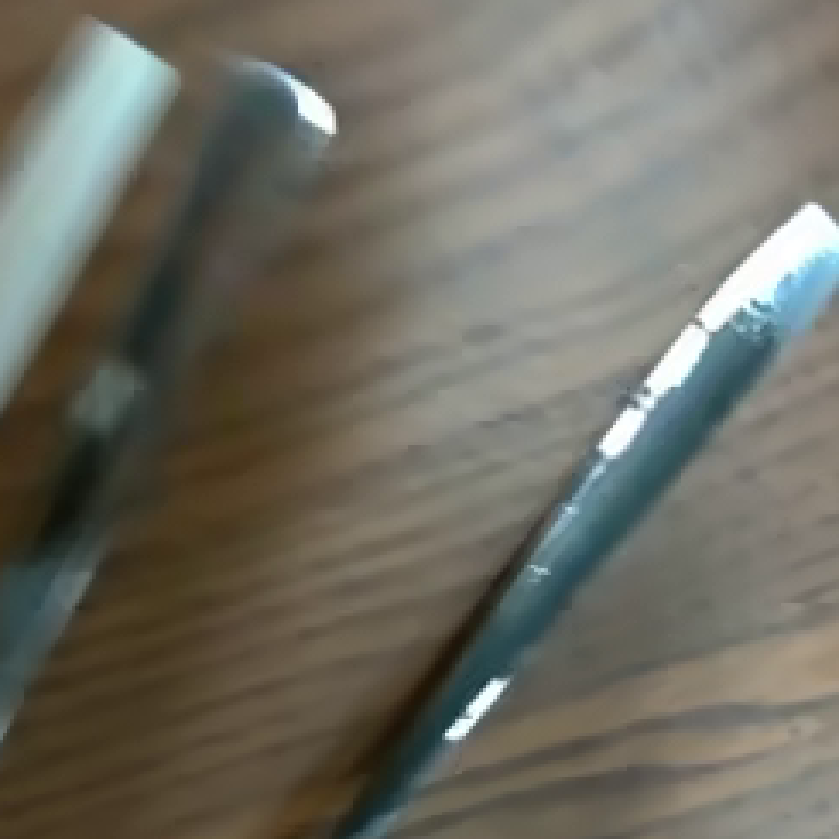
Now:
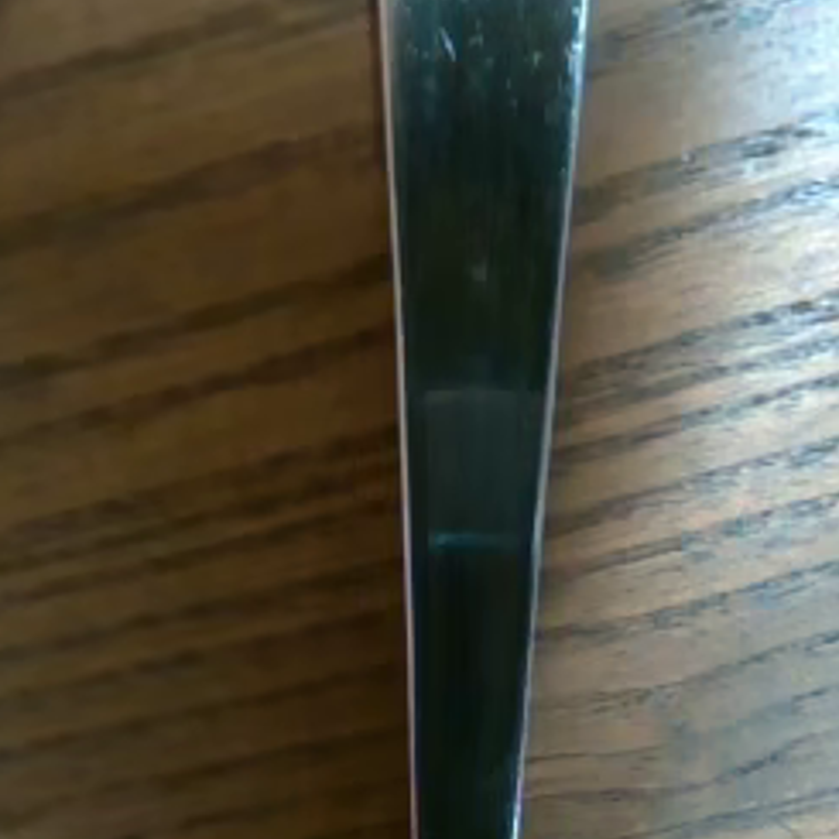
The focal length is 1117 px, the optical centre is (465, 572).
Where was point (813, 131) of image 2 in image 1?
[507, 331]
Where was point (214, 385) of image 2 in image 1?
[196, 479]
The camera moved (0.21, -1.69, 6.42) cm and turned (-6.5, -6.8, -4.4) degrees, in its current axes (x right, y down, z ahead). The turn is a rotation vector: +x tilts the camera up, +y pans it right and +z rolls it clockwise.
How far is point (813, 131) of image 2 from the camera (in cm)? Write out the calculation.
Same point in image 1: (507, 331)
Lens distortion: small
Without the rotation = (507, 331) rotated by (6.5, 6.8, 4.4) degrees = (669, 200)
Parallax in x = 669 − 813 = -144 px
Pixels from centre = 669 − 465 = 204 px
Depth = (focal length × move right − pixels from centre × move ahead) ÷ parallax = (1117 × 0.21 − 204 × 6.42) ÷ (-144) = (234.57 − 1309.68) ÷ (-144) = -1075.11 ÷ (-144) = 7.5 cm
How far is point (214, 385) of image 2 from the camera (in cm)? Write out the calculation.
Same point in image 1: (196, 479)
Lens distortion: small
Without the rotation = (196, 479) rotated by (6.5, 6.8, 4.4) degrees = (342, 338)
Parallax in x = 342 − 214 = 128 px
Pixels from centre = 342 − 465 = -123 px
Depth = (focal length × move right − pixels from centre × move ahead) ÷ parallax = (1117 × 0.21 − (-123) × 6.42) ÷ 128 = (234.57 − (-789.66)) ÷ 128 = 1024.23 ÷ 128 = 8.0 cm
